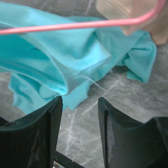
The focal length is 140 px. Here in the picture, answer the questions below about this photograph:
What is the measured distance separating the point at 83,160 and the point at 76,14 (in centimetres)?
35.4

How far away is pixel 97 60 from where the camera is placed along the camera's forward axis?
0.532 ft

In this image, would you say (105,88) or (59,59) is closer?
(59,59)

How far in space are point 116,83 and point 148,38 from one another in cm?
11.2

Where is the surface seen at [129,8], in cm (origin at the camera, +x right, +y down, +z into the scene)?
(3.2, -5.4, 9.7)

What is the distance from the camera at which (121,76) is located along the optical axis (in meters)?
0.31

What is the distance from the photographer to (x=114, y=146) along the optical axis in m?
0.08

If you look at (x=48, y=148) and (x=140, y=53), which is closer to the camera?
(x=48, y=148)

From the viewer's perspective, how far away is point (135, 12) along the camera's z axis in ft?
0.32

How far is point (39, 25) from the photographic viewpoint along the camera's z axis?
0.13 metres

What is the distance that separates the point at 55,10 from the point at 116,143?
15.09 inches

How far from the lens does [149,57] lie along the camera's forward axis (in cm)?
26.3

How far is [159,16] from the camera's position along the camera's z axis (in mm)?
291

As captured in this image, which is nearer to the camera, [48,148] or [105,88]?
[48,148]

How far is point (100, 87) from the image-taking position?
0.32m

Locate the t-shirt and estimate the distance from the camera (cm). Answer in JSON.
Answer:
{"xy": [65, 52], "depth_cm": 15.1}

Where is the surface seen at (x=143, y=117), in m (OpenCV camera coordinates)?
(0.126, 0.071, 0.291)

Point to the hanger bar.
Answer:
(75, 25)

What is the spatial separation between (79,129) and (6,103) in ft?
0.69
